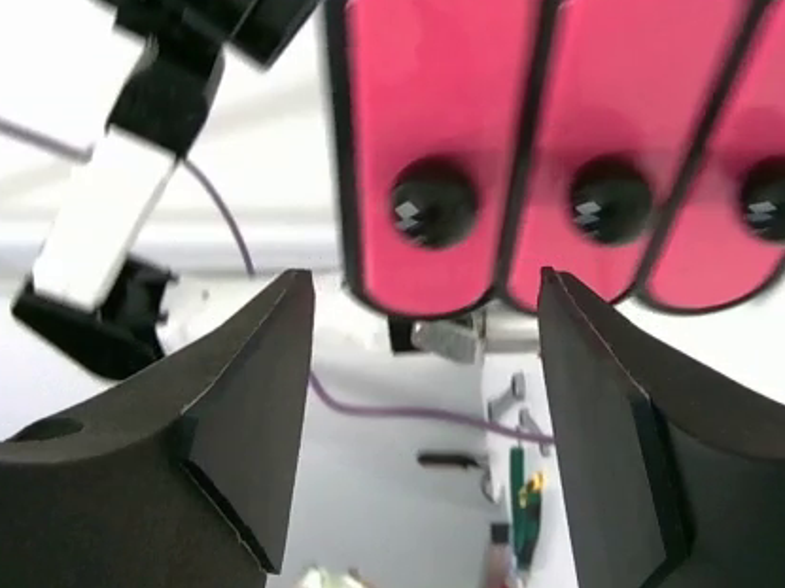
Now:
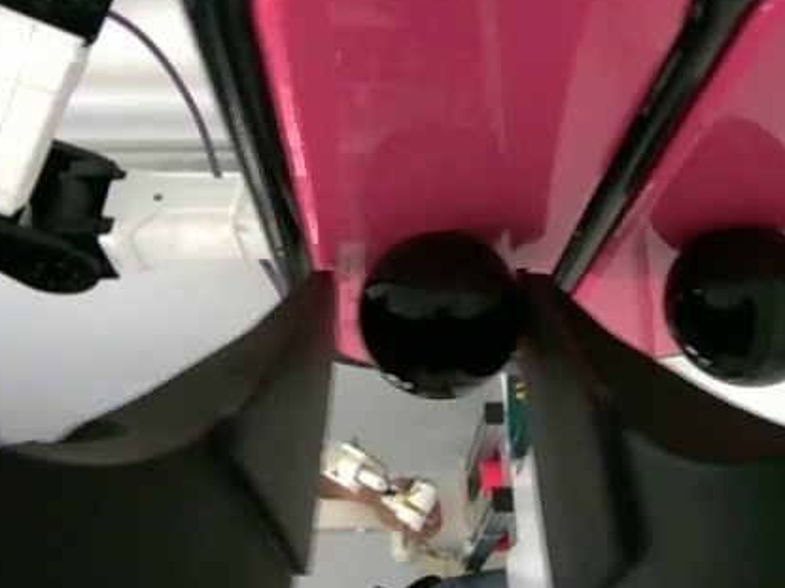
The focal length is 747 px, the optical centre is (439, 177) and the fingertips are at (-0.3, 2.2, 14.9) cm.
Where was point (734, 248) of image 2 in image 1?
[600, 167]
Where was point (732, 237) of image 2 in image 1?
[600, 164]
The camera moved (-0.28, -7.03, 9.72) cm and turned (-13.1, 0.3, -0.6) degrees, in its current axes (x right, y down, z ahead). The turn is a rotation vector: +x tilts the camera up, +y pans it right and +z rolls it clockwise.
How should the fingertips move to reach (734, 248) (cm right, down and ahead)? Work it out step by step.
Same point in image 1: (600, 167)
Lens distortion: small
With the camera's turn undone = (600, 167) rotated by (13.1, -0.3, 0.6) degrees = (602, -6)
Parallax in y = -6 − 248 = -254 px
Pixels from centre = -6 − 177 = -183 px
Depth = (focal length × move down − pixels from centre × move ahead) / parallax = (747 × (-7.03) − (-183) × 9.72) / (-254) = (-5251.41 − (-1778.76)) / (-254) = -3472.65 / (-254) = 13.7 cm
Right of the camera = (x − centre x) × depth / focal length = (734 − 439) × 13.7 / 747 = 5.4 cm
Down from the camera = (y − centre y) × depth / focal length = (248 − 177) × 13.7 / 747 = 1.3 cm
From the fingertips = (right, down, depth) − fingertips = (5.4, 1.3, 13.7) − (-0.3, 2.2, 14.9) = (5.7, -0.9, -1.2) cm
Between the fingers? no
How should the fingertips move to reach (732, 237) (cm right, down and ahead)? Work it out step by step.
Same point in image 1: (600, 164)
Lens distortion: small
With the camera's turn undone = (600, 164) rotated by (13.1, -0.3, 0.6) degrees = (602, -9)
Parallax in y = -9 − 237 = -246 px
Pixels from centre = -9 − 177 = -186 px
Depth = (focal length × move down − pixels from centre × move ahead) / parallax = (747 × (-7.03) − (-186) × 9.72) / (-246) = (-5251.41 − (-1807.92)) / (-246) = -3443.49 / (-246) = 14.0 cm
Right of the camera = (x − centre x) × depth / focal length = (732 − 439) × 14.0 / 747 = 5.5 cm
Down from the camera = (y − centre y) × depth / focal length = (237 − 177) × 14.0 / 747 = 1.1 cm
From the fingertips = (right, down, depth) − fingertips = (5.5, 1.1, 14.0) − (-0.3, 2.2, 14.9) = (5.8, -1.1, -0.9) cm
Between the fingers? no
